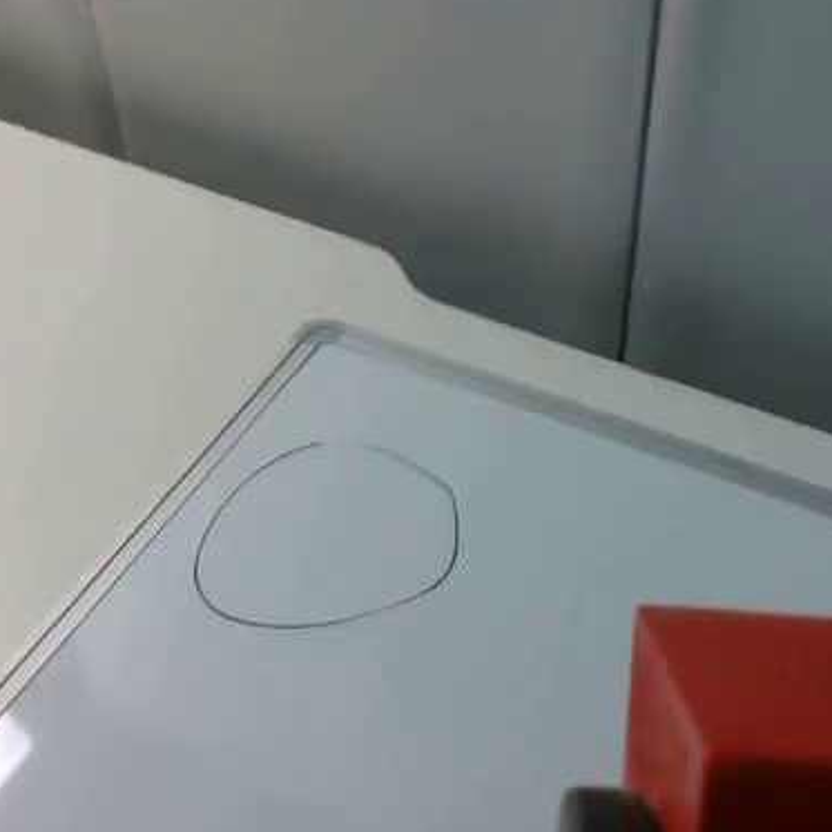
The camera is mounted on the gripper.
The hand-drawn circle near 335,534 has a width of 0.129 m.
From the look of it, the white board near 279,775 is 0.598 m from the camera.
